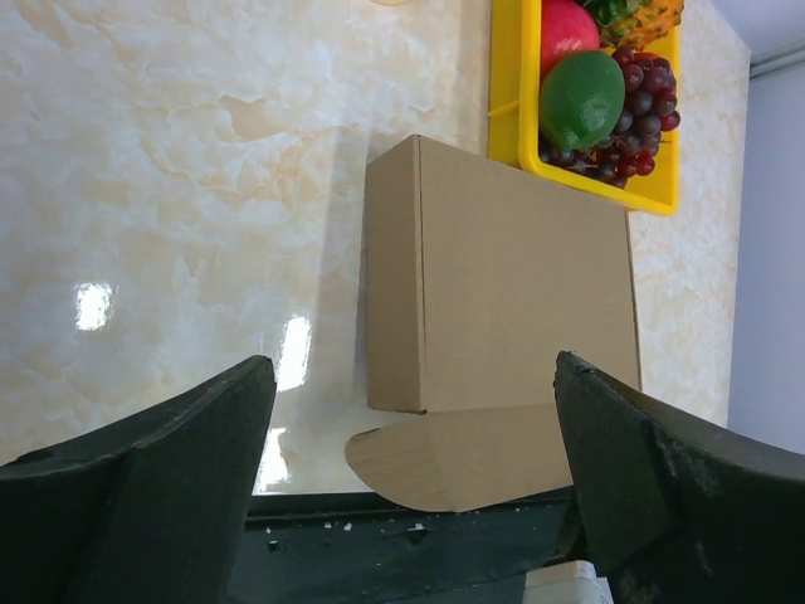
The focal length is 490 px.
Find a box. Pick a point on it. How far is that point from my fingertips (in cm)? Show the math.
Where the fingertips would meet: at (412, 366), depth ≈ 14.9 cm
Box: at (516, 277), depth ≈ 36.5 cm
Ahead = object depth - fingertip depth = 36.5 - 14.9 = 21.6 cm
Right of the fingertips ≈ 7.9 cm
Down from the fingertips ≈ -3.8 cm
Total distance = sqrt(ahead^2 + right^2 + down^2) = sqrt(21.6^2 + 7.9^2 + (-3.8)^2) = 23.3 cm
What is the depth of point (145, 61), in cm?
28.5
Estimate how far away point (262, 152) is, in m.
0.33
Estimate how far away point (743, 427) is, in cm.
78.0
